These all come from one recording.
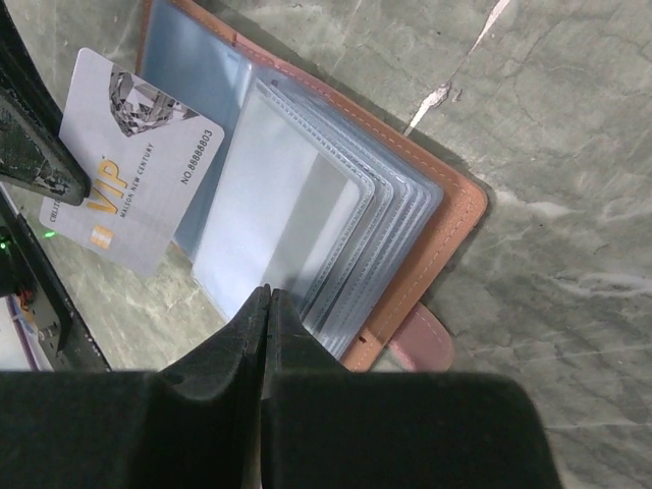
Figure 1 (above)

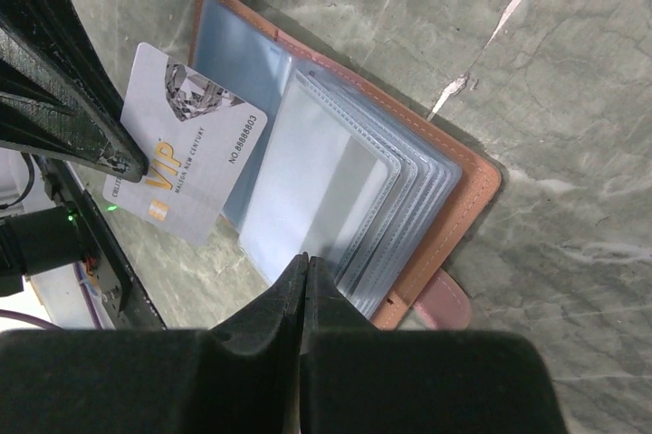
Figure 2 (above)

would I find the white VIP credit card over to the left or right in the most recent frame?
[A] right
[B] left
[B]
